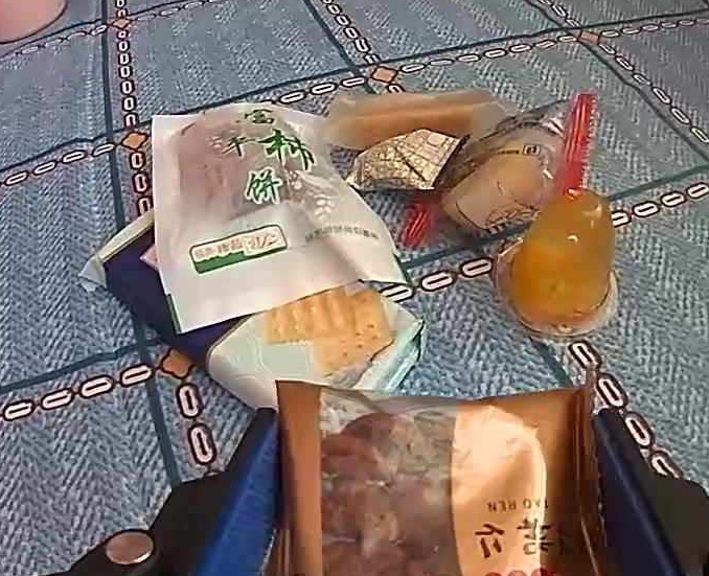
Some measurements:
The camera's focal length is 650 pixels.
* **the spot at (124, 556) depth value (centimetres):** 7.6
* **dist the spot at (119, 489) to the spot at (569, 215) (centimetres):** 16.4
* **depth of the spot at (569, 215) (centimetres):** 19.1
* **Distance (the spot at (160, 235), the spot at (59, 134)) (centimetres):** 12.9
* **farther from viewpoint the spot at (117, 332) vs the spot at (362, 69):** spot at (362, 69)
